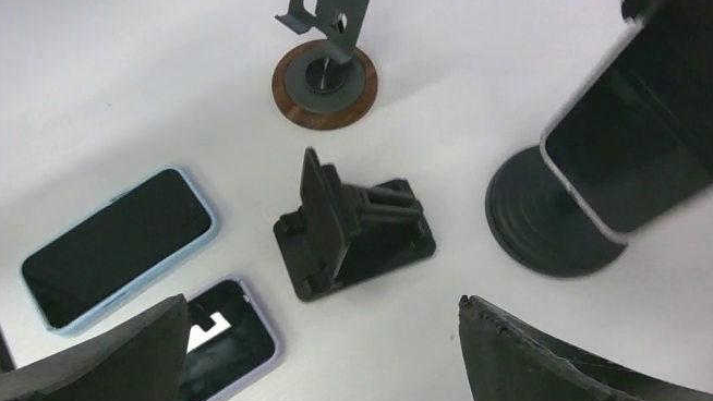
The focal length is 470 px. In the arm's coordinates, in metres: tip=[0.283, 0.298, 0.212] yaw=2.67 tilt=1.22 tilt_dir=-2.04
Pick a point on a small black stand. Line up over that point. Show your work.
Small black stand: at (543, 229)
Going straight down, the gripper lands at: (332, 368)
Offset right in the picture ~ 0.160 m
Offset up in the picture ~ 0.100 m
Picture right, in the arm's axes = (cos(yaw), sin(yaw)) = (cos(2.67), sin(2.67)) = (-0.891, 0.454)
Picture up, in the arm's axes = (-sin(yaw), cos(yaw)) = (-0.454, -0.891)
Move = offset right * picture right + offset up * picture up = 0.160 * (-0.891, 0.454) + 0.100 * (-0.454, -0.891) = (-0.188, -0.016) m
Target = tip + move = (0.283, 0.298) + (-0.188, -0.016) = (0.095, 0.282) m
Length of the move = sqrt((-0.188)**2 + (-0.016)**2) = 0.189 m
Lined up already (within 0.02 m)? 0.189 >= 0.02, so no
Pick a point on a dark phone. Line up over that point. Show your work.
Dark phone: at (107, 256)
Going straight down, the gripper lands at: (332, 368)
Offset right in the picture ~ -0.174 m
Offset up in the picture ~ 0.084 m
Picture right, in the arm's axes = (cos(yaw), sin(yaw)) = (cos(2.67), sin(2.67)) = (-0.891, 0.454)
Picture up, in the arm's axes = (-sin(yaw), cos(yaw)) = (-0.454, -0.891)
Move = offset right * picture right + offset up * picture up = -0.174 * (-0.891, 0.454) + 0.084 * (-0.454, -0.891) = (0.117, -0.154) m
Target = tip + move = (0.283, 0.298) + (0.117, -0.154) = (0.400, 0.144) m
Length of the move = sqrt(0.117**2 + (-0.154)**2) = 0.193 m
Lined up already (within 0.02 m)? 0.193 >= 0.02, so no
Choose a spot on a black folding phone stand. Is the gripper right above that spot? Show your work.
Black folding phone stand: at (345, 233)
Going straight down, the gripper lands at: (332, 368)
Offset right in the picture ~ 0.010 m
Offset up in the picture ~ 0.067 m
Picture right, in the arm's axes = (cos(yaw), sin(yaw)) = (cos(2.67), sin(2.67)) = (-0.891, 0.454)
Picture up, in the arm's axes = (-sin(yaw), cos(yaw)) = (-0.454, -0.891)
Move = offset right * picture right + offset up * picture up = 0.010 * (-0.891, 0.454) + 0.067 * (-0.454, -0.891) = (-0.039, -0.055) m
Target = tip + move = (0.283, 0.298) + (-0.039, -0.055) = (0.244, 0.243) m
Length of the move = sqrt((-0.039)**2 + (-0.055)**2) = 0.067 m
Lined up (within 0.02 m)? 0.067 >= 0.02, so no
